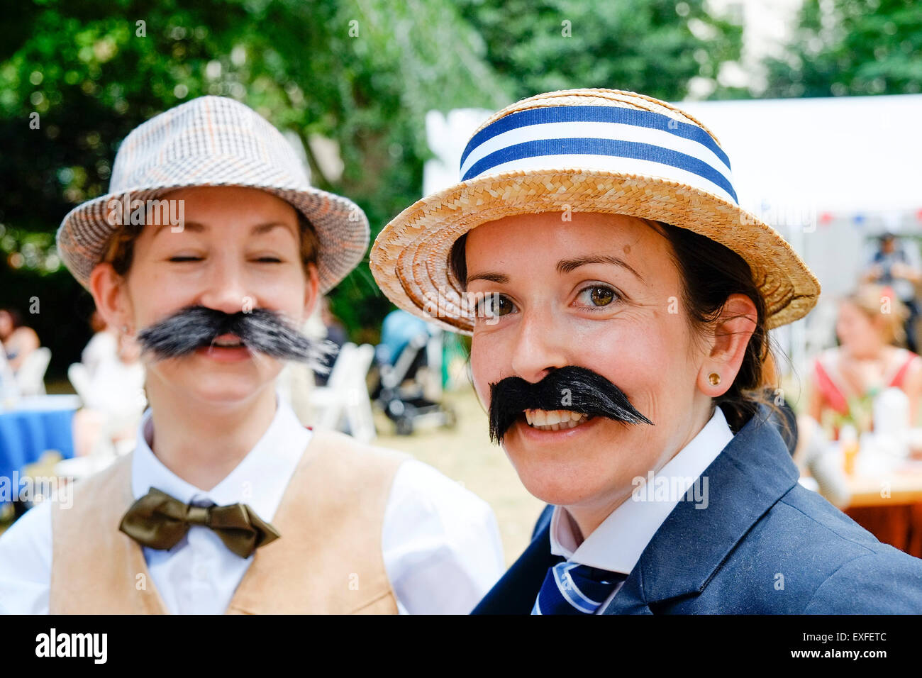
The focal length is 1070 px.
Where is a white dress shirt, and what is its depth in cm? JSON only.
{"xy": [637, 515], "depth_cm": 65.5}
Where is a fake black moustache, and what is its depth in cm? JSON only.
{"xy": [237, 324], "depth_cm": 75.6}
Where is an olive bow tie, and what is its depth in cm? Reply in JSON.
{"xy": [178, 519], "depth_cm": 76.5}
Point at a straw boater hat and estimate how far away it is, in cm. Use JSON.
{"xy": [584, 178], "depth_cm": 61.1}
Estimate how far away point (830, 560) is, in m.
0.57
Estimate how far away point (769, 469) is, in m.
0.65
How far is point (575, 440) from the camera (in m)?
0.63
